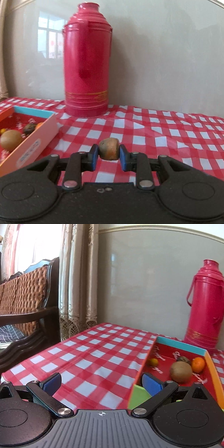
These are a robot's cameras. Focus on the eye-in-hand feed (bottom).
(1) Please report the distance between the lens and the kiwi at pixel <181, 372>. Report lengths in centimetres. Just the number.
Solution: 24.2
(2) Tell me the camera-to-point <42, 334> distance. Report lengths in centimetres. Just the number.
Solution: 68.2
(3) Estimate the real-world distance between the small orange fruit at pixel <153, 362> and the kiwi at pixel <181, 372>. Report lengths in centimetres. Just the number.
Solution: 8.0
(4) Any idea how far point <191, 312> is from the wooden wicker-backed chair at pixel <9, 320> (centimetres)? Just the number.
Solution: 75.0
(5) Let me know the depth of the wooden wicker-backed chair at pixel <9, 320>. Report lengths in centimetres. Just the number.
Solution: 42.8
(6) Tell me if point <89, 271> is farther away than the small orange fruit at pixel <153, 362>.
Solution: yes
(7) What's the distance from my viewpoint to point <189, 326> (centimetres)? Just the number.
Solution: 43.9
